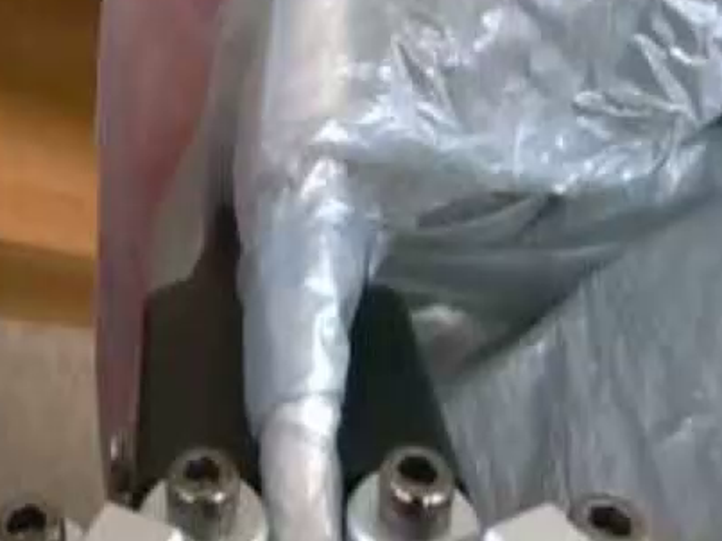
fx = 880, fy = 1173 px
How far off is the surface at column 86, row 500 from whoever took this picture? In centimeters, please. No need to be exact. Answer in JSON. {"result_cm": 45}
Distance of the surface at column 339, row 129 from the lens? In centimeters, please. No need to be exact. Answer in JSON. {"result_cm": 11}
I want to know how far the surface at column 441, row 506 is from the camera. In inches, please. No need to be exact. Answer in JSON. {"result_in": 4}
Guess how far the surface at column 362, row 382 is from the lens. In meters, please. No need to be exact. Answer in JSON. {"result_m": 0.11}
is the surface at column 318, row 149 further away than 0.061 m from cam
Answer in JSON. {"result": true}
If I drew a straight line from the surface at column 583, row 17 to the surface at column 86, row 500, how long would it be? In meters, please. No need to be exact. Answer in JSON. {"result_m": 0.38}
